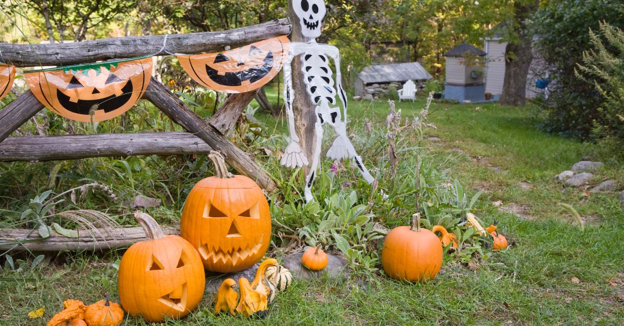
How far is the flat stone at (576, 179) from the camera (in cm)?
515.6
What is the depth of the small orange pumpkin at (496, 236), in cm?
344.9
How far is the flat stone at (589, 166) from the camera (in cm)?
553.9
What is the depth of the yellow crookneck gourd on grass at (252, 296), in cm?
245.3
